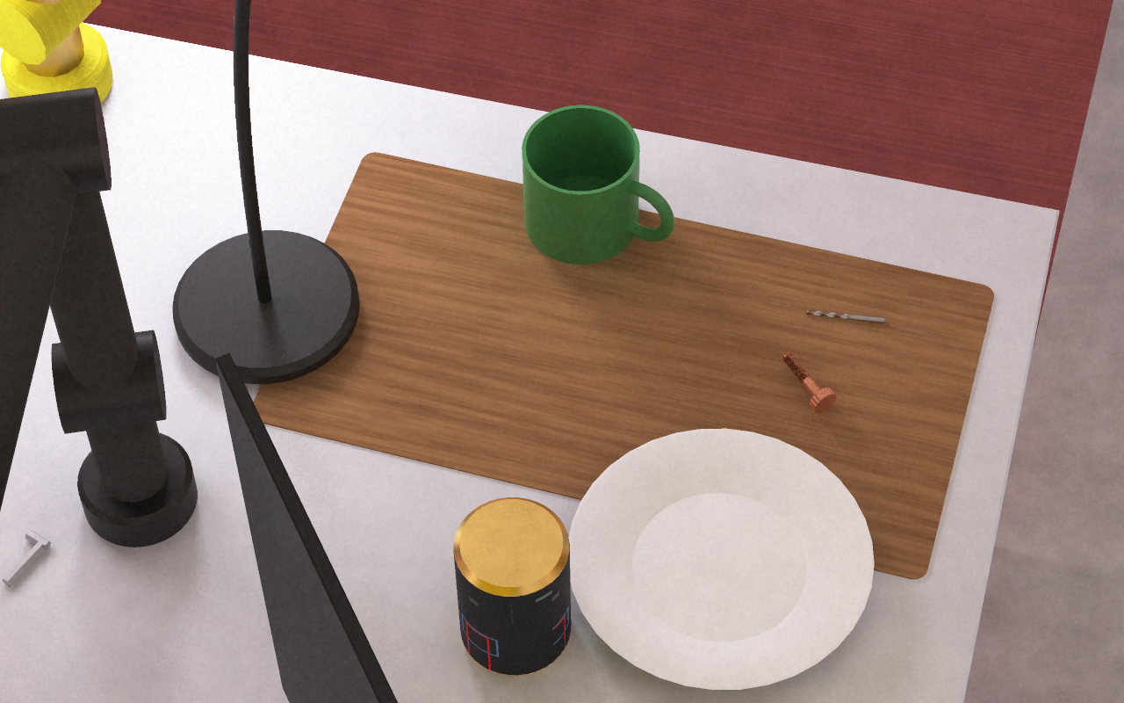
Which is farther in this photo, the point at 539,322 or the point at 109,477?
the point at 539,322

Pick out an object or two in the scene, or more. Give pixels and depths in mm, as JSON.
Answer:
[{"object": "bolt", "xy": [817, 394], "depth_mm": 1791}, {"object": "plate", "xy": [720, 559], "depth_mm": 1727}]

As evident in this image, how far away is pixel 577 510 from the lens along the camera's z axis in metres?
1.734

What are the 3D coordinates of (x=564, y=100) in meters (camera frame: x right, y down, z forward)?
(0.002, -0.230, 2.328)

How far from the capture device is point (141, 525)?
171.9 cm

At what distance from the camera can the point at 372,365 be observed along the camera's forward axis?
1.832 m

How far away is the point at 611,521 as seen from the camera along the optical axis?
1737 millimetres

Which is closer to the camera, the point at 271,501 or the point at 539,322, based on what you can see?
the point at 271,501

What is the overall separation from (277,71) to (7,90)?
21.0 centimetres

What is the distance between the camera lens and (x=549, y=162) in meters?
1.906

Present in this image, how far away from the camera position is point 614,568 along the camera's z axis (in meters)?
1.718

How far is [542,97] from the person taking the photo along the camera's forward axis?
233.2 cm

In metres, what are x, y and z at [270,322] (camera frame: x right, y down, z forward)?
(-0.211, -0.021, 1.834)

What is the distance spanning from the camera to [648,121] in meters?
2.320

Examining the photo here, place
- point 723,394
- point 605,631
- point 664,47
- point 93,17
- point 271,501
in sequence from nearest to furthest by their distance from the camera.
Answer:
point 271,501
point 605,631
point 723,394
point 664,47
point 93,17

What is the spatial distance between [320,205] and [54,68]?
23.5 centimetres

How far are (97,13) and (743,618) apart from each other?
1.031m

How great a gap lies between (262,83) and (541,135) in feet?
0.845
